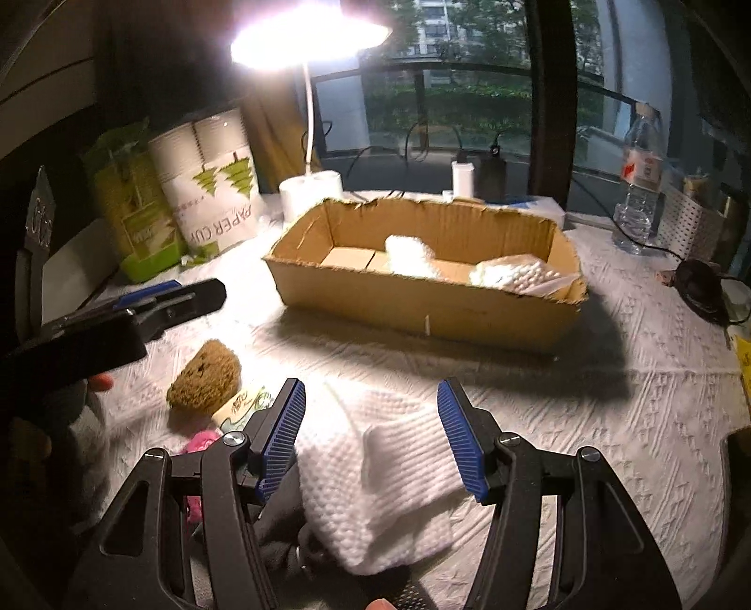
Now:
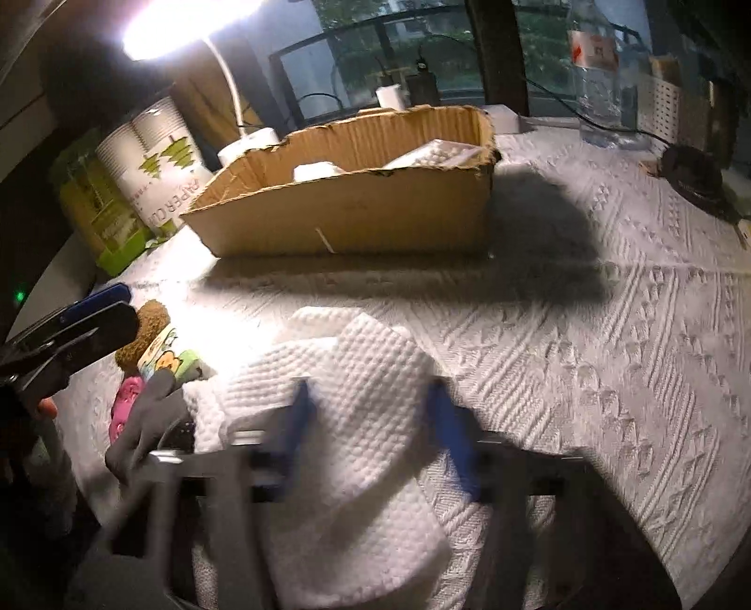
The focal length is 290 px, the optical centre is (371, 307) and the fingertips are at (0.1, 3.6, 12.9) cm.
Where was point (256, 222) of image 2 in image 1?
[351, 292]
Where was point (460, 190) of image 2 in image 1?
[560, 317]
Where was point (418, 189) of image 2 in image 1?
[532, 311]
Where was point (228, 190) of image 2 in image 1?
[304, 238]
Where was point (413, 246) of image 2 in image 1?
[501, 344]
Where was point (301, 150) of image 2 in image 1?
[386, 216]
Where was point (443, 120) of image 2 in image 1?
[526, 227]
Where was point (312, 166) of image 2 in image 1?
[402, 239]
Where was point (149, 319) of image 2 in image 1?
[222, 366]
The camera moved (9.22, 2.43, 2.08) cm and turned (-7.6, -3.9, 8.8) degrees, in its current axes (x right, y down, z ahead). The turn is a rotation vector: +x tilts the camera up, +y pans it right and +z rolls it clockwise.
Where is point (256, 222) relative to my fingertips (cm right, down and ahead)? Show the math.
In image 1: (351, 292)
Lens distortion: too large to triangulate
Depth by eye ≈ 20.0 cm
Right of the camera ≈ -8.6 cm
Down from the camera ≈ -6.4 cm
From the fingertips = (right, down, depth) − fingertips = (-8.6, -6.4, 20.0) − (0.1, 3.6, 12.9) = (-8.7, -10.0, 7.1) cm
Between the fingers? no
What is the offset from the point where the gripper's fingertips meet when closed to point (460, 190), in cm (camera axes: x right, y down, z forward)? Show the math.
In image 1: (560, 317)
Lens distortion: too large to triangulate
Depth by eye ≈ 13.5 cm
Right of the camera ≈ 4.6 cm
Down from the camera ≈ -6.0 cm
From the fingertips = (right, down, depth) − fingertips = (4.6, -6.0, 13.5) − (0.1, 3.6, 12.9) = (4.5, -9.6, 0.6) cm
Between the fingers? no
